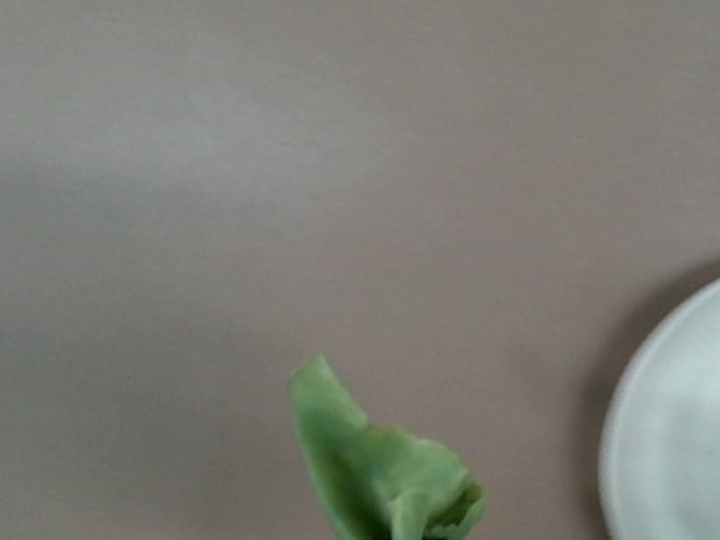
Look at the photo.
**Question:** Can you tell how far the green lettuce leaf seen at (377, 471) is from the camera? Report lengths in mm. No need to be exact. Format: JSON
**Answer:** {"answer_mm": 155}

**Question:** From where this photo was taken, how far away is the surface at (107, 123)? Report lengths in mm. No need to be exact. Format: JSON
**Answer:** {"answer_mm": 394}

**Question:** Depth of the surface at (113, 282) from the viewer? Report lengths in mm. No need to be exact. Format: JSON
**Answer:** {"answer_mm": 398}

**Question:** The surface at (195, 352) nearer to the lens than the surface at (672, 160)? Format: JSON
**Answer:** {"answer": false}

